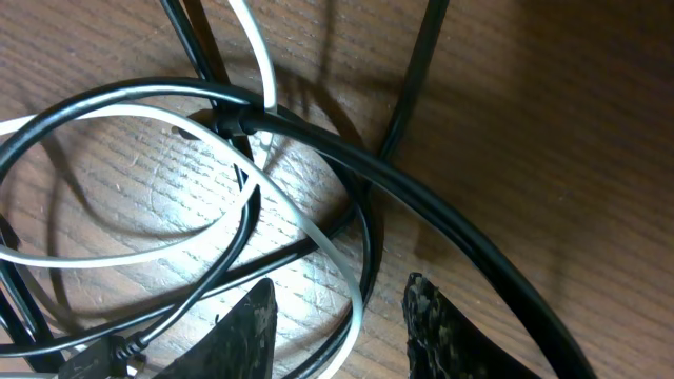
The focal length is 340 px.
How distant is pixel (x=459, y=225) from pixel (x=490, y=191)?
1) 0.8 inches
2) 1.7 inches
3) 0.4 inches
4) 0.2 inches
2
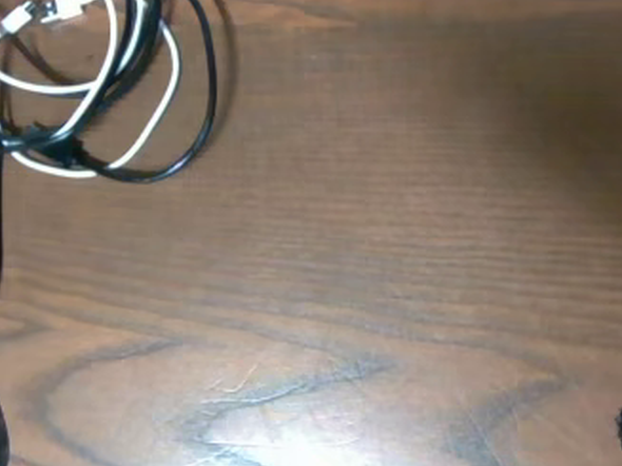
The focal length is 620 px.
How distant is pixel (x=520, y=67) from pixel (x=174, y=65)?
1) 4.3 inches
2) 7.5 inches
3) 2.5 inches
2
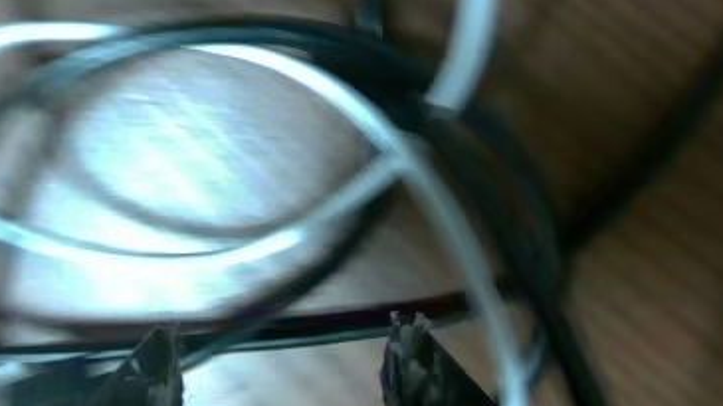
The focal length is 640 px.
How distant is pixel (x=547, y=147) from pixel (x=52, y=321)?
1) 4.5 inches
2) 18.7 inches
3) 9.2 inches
1
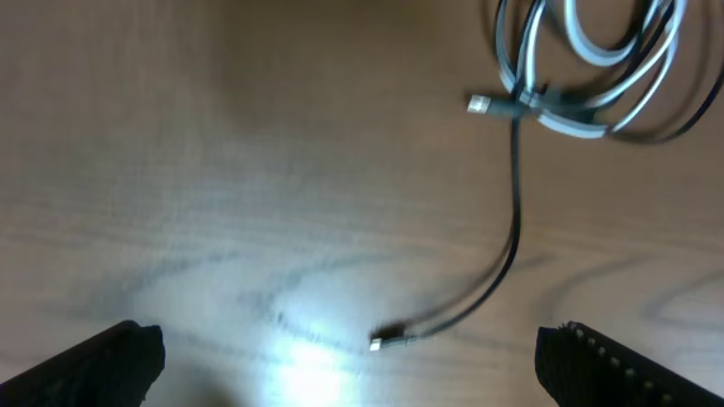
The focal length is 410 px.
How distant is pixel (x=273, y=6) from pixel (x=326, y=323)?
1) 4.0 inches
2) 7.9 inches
2
